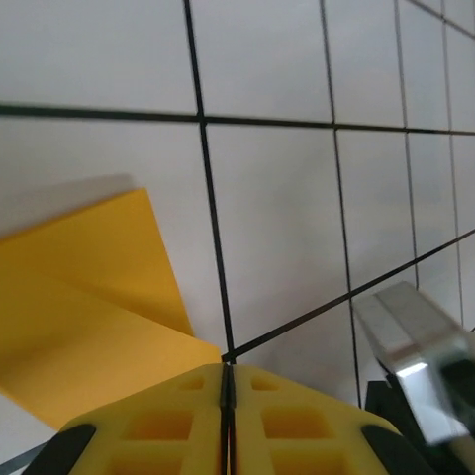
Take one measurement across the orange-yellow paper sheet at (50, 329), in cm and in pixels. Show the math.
Real size ≈ 3.6 cm
Opposite edges: (19, 402), (69, 286)
Size in pixels = sqrt((69 - 19)^2 + (402 - 286)^2) = 126 px
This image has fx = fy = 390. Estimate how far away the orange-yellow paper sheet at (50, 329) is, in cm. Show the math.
Depth = focal length * real size / size in pixels = 390 * 3.6 / 126 = 11.1 cm
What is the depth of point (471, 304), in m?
0.40
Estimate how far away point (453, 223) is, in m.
0.36
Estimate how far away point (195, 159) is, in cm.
15.7
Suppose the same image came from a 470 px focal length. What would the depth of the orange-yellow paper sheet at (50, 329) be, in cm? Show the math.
Depth = focal length * real size / size in pixels = 470 * 3.6 / 126 = 13.4 cm
